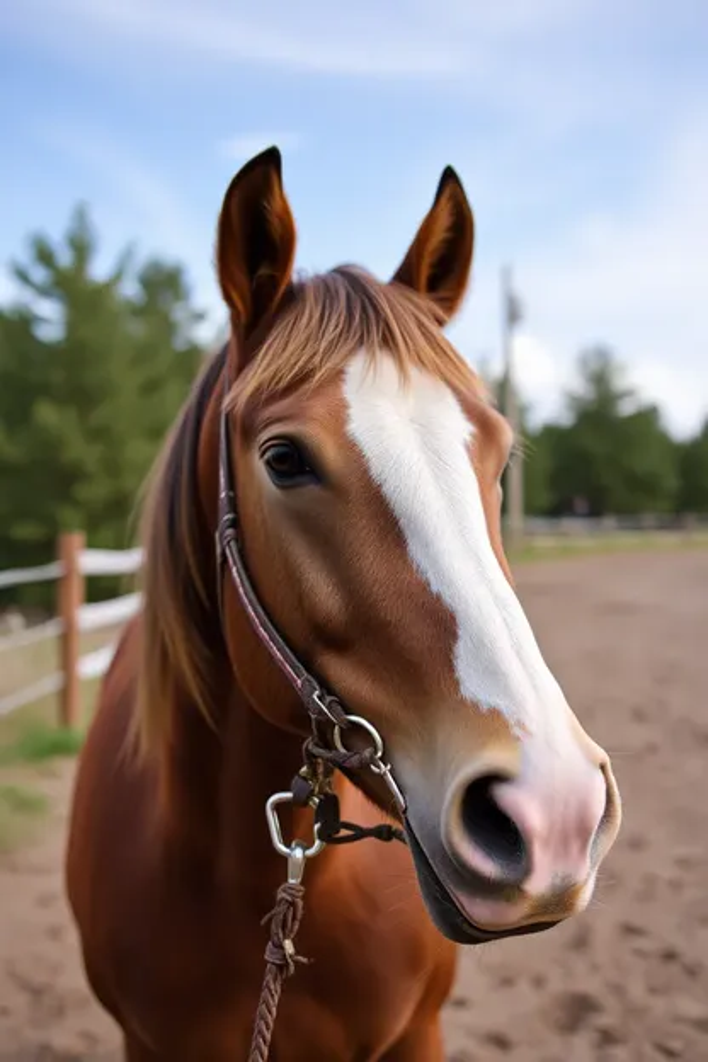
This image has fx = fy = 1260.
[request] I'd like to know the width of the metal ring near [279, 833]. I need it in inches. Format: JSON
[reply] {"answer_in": 1.7}
